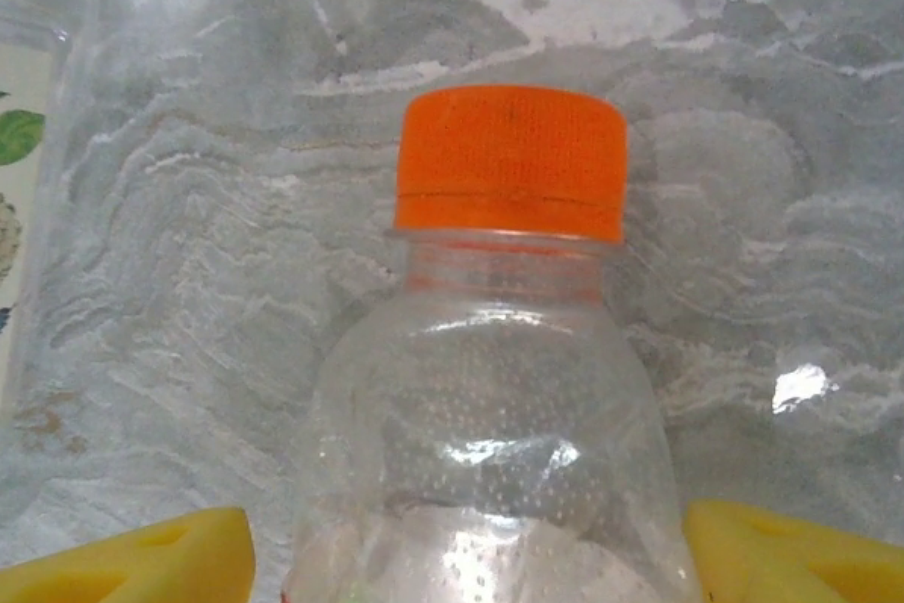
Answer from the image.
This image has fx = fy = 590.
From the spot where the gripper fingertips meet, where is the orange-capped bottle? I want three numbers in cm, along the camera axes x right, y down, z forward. [0.3, -0.8, -1.6]
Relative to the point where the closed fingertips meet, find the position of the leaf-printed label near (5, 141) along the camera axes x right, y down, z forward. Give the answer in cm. [-8.8, -6.7, 1.9]
